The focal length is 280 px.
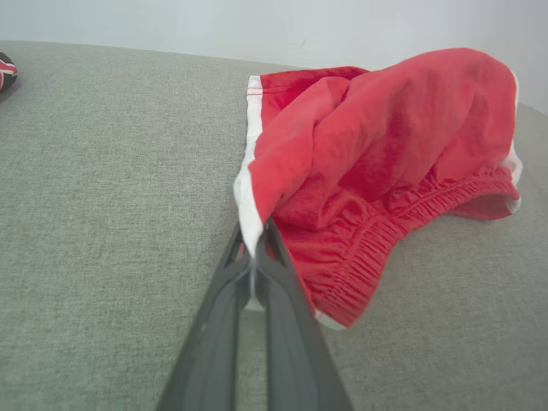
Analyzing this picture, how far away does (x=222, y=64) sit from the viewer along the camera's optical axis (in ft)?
1.116

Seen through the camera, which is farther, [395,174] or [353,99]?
[395,174]

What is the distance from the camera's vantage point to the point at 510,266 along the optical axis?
0.199 meters

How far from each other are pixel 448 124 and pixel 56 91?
0.993 ft

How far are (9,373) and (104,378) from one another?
0.038m

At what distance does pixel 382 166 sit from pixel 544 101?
0.935 m

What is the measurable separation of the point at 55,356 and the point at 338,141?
16.1 cm

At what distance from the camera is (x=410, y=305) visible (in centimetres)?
16.0

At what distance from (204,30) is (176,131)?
39.1 cm

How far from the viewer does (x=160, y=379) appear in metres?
0.107

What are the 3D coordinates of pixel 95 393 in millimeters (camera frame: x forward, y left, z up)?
(100, 73, -77)

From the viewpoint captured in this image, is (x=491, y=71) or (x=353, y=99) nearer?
(x=353, y=99)

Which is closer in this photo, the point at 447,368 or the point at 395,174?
the point at 447,368

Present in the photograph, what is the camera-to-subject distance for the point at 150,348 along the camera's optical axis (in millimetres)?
114

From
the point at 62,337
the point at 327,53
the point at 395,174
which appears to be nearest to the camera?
the point at 62,337

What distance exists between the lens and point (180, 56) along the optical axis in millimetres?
336

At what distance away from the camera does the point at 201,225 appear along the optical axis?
0.158m

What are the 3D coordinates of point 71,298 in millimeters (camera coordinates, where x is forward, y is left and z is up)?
(117, 95, -43)

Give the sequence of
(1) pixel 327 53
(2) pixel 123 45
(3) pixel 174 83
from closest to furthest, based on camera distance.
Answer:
(3) pixel 174 83
(2) pixel 123 45
(1) pixel 327 53

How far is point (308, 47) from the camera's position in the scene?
0.560 metres

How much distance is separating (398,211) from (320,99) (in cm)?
9.2

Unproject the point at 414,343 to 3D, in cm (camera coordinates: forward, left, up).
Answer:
(14.8, -7.5, -7.4)

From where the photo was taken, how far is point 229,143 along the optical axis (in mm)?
212
